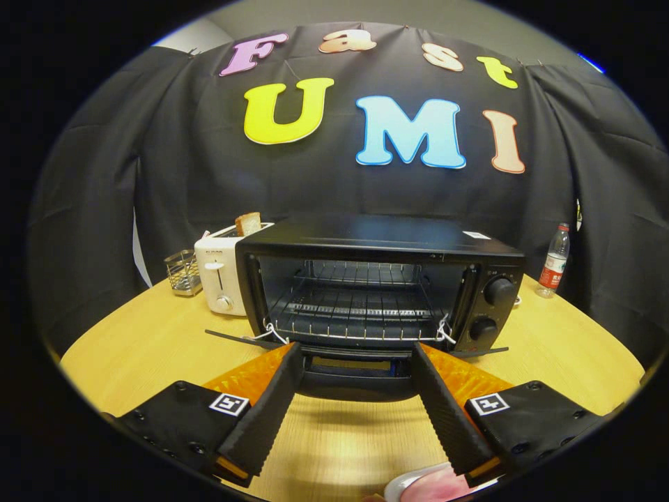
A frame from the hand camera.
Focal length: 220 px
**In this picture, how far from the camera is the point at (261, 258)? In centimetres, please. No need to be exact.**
23 centimeters

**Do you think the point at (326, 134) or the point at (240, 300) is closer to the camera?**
The point at (240, 300)

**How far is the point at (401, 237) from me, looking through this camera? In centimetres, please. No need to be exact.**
24 centimeters

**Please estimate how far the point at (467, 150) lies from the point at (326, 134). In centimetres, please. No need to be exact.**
46 centimeters

